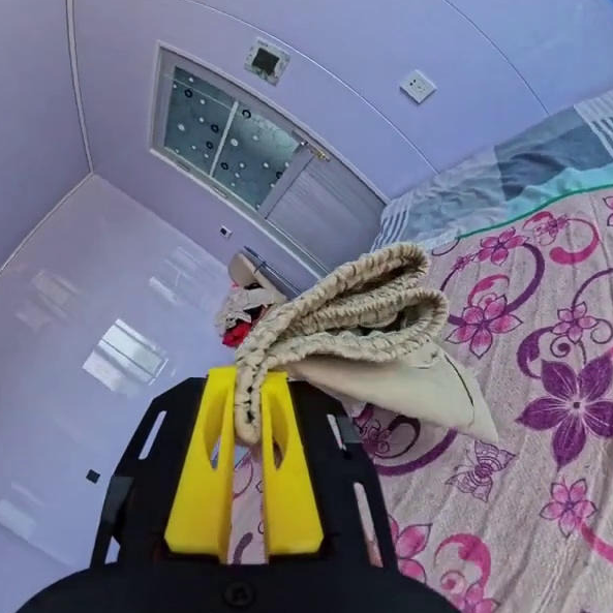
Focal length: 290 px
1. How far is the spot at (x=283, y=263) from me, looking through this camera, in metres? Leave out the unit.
2.22
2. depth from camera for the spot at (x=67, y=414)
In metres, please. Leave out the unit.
1.73
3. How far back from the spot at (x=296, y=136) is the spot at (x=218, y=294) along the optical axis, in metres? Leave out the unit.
1.27
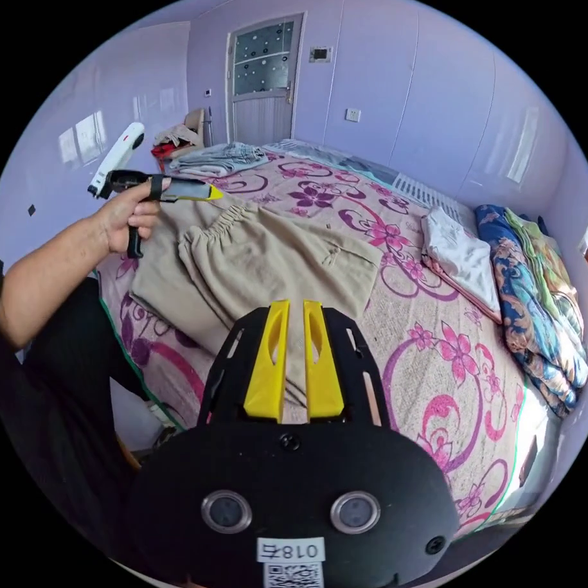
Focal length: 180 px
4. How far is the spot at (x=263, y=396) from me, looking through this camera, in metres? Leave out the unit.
0.06
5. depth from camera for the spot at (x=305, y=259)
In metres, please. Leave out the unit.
0.30
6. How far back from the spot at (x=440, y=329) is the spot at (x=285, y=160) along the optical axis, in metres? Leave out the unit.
0.52
